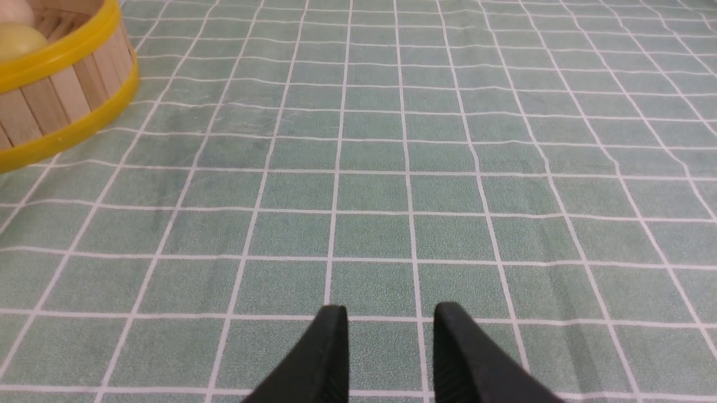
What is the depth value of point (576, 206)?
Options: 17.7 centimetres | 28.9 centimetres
28.9 centimetres

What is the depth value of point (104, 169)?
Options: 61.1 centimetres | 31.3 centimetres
31.3 centimetres

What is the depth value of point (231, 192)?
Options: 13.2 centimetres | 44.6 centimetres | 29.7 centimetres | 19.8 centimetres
29.7 centimetres

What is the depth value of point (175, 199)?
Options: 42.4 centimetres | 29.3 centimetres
29.3 centimetres

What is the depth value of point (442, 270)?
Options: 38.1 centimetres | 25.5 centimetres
25.5 centimetres

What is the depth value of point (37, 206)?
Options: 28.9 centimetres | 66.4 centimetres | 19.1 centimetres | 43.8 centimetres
28.9 centimetres

